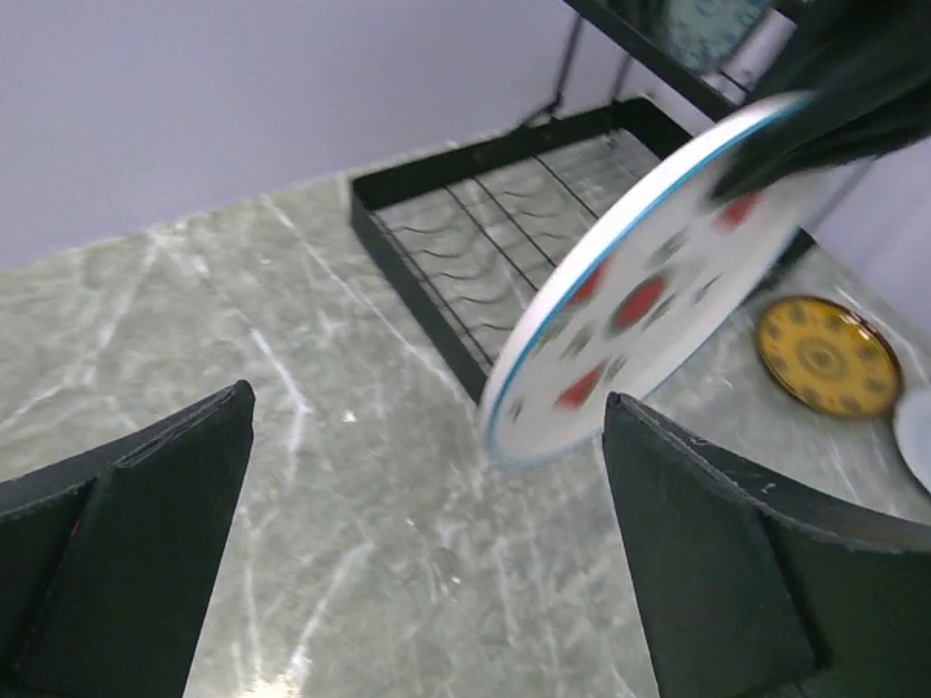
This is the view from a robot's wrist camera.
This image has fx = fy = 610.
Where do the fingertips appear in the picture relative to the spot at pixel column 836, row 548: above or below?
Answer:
above
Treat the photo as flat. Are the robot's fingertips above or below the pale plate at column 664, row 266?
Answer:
below
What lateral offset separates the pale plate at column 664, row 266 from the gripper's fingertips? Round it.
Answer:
0.10 metres right
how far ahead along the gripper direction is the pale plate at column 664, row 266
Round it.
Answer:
0.12 metres
